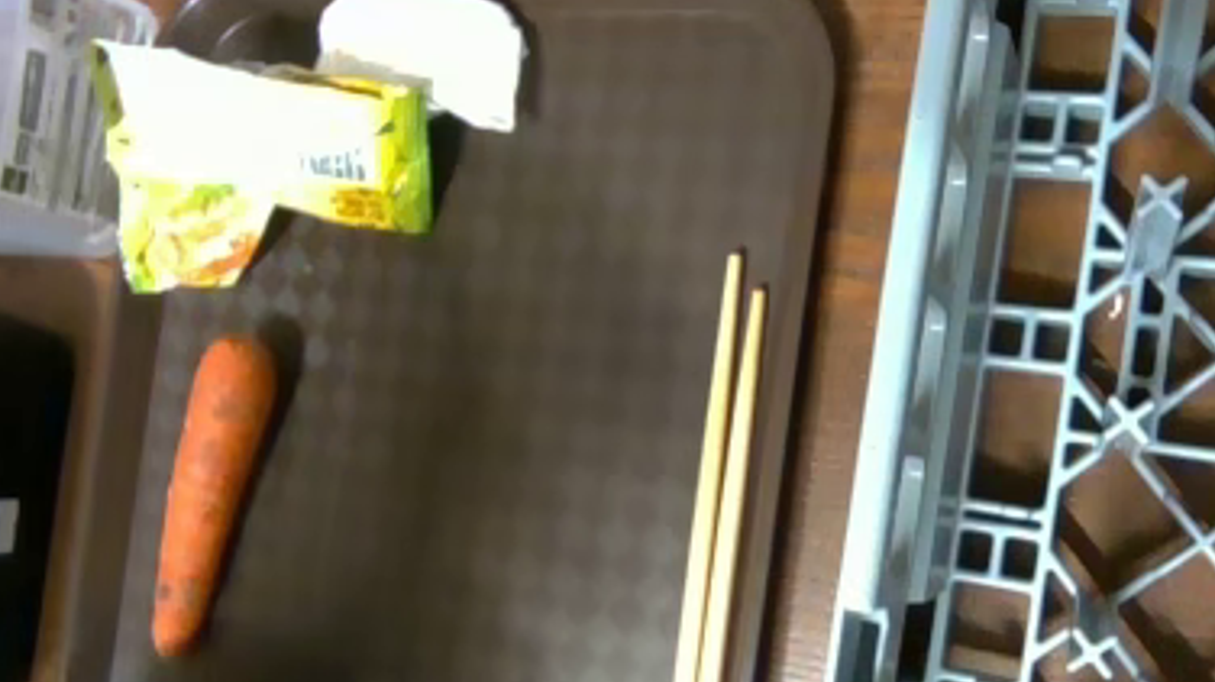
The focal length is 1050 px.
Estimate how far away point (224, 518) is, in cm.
41.4
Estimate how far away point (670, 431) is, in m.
0.368
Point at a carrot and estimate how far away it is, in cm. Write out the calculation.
Position in the image: (234, 389)
Edge pixels: (155, 638), (252, 336)
Span in pixels = sqrt((252 - 155)**2 + (638 - 336)**2) = 317 px
Physical span ~ 12.9 cm
Depth = focal length * physical span / span in pixels = 1050 * 12.9 / 317 = 42.7 cm
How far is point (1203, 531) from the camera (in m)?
0.304
